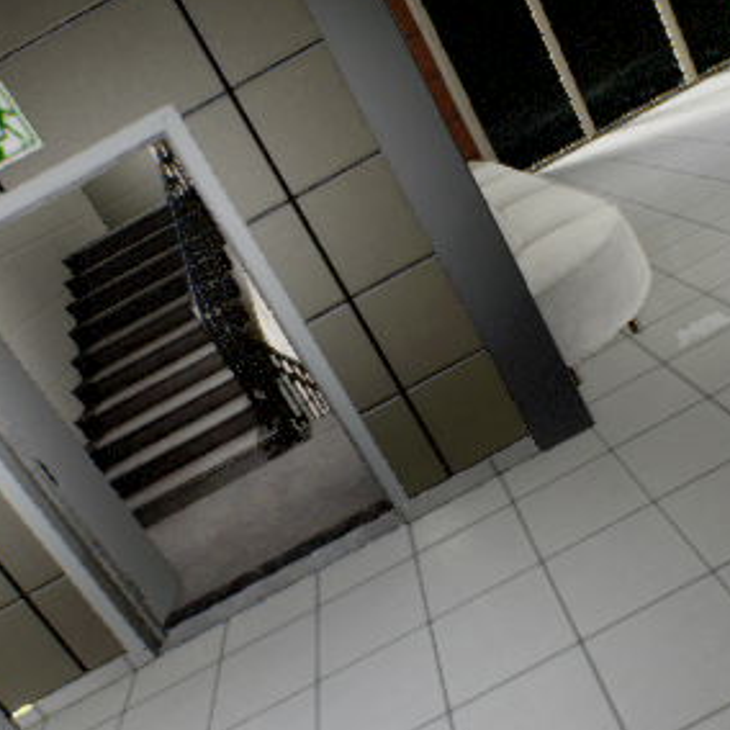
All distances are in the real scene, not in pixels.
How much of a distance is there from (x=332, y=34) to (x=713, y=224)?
3208 millimetres

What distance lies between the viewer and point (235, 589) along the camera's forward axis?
435cm

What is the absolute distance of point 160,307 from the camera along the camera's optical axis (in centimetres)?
718

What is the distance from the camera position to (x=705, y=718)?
2.23 meters

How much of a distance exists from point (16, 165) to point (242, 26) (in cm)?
107

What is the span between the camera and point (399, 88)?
3.37 metres

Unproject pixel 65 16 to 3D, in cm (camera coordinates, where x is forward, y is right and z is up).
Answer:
(326, -115, 136)

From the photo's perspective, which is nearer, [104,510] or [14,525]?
[14,525]

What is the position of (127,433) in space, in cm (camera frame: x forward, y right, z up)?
(621, -171, -49)

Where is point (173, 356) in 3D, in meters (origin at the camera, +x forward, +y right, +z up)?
(6.71, -1.49, 0.09)

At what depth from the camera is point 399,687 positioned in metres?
3.02

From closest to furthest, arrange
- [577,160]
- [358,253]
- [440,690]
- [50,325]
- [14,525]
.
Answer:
1. [440,690]
2. [358,253]
3. [14,525]
4. [50,325]
5. [577,160]

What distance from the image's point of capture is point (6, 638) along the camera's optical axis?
13.4ft

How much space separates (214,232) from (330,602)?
435cm

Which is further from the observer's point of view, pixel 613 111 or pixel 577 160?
pixel 613 111

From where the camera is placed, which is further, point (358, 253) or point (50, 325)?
point (50, 325)

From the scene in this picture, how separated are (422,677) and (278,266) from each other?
177cm

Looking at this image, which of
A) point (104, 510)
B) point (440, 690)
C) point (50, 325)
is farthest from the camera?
point (50, 325)

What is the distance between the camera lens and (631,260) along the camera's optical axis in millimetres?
4367

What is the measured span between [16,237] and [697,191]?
5.60m

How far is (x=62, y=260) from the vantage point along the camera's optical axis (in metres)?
7.90

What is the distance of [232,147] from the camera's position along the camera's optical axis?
344 centimetres

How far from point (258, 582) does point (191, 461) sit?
6.23 feet
